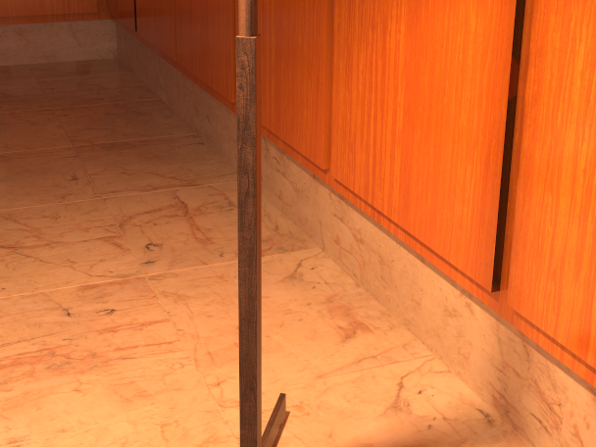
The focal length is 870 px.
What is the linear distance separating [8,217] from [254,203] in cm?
169

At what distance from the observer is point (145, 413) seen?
1.84 m

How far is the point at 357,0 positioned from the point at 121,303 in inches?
38.8

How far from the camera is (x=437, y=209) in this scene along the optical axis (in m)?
1.86

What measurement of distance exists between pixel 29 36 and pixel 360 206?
3.43 m

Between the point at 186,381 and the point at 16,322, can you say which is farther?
the point at 16,322

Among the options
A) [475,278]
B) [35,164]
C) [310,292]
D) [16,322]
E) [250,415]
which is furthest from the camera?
[35,164]

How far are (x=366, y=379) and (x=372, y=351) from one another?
13 centimetres

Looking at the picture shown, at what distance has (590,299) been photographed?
1.45m

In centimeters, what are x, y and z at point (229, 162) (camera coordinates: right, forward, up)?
(-27, 337, 24)

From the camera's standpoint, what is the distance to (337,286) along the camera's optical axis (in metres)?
2.39

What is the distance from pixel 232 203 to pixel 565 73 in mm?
1698

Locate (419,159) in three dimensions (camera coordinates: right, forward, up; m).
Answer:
(0.26, 1.90, 0.14)

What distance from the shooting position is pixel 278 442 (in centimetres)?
175

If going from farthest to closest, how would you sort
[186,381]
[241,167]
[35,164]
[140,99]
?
[140,99], [35,164], [186,381], [241,167]

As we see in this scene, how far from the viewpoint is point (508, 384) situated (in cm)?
180

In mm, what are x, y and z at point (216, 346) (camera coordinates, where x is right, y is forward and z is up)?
(-195, 2090, -290)

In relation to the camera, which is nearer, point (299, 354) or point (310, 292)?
point (299, 354)

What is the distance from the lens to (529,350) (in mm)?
1717

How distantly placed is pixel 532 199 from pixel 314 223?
1163mm

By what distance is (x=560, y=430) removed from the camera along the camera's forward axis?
1666mm

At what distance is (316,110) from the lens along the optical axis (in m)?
2.39

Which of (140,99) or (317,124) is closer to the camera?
(317,124)
